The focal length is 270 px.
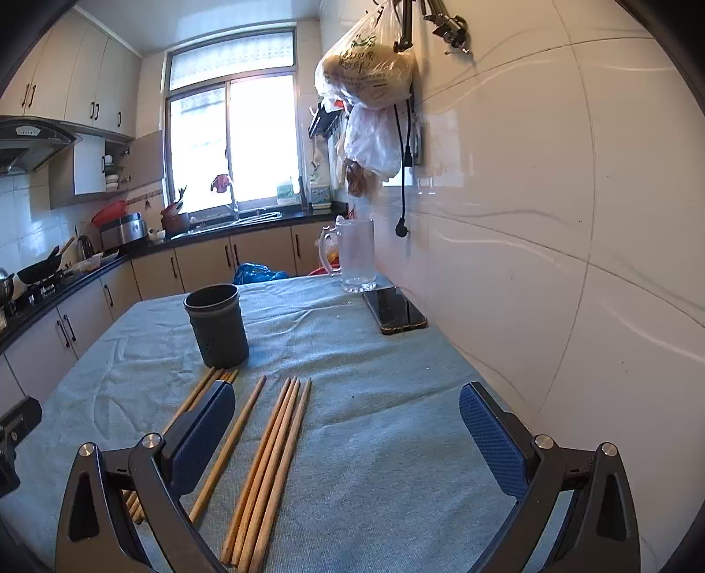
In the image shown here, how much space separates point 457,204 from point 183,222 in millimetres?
1861

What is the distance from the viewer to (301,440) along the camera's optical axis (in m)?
0.239

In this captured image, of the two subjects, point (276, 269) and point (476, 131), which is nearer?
point (476, 131)

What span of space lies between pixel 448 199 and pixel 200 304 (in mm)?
524

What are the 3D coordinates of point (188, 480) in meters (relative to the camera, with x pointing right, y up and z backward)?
(-0.050, -0.056, -0.061)

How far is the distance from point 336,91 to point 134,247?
1613 millimetres

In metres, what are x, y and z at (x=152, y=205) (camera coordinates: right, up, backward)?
(-1.553, 0.788, -1.634)

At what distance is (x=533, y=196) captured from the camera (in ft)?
1.000

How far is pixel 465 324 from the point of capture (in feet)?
1.818

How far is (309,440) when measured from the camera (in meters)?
0.238

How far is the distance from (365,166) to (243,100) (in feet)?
5.782

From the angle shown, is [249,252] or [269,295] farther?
[249,252]

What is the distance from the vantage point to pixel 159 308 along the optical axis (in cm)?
56.1

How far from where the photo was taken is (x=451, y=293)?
0.593 m

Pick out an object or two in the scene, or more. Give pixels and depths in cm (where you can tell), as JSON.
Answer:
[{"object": "clear glass pitcher", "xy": [356, 255]}, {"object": "dark cylindrical holder", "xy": [215, 325], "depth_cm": 32.1}, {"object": "black phone", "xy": [395, 308], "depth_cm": 47.8}, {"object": "single chopstick", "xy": [231, 444], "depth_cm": 22.8}]

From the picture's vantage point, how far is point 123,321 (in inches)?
19.76

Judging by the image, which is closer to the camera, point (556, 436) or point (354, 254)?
point (556, 436)

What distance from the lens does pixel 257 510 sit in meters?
0.161
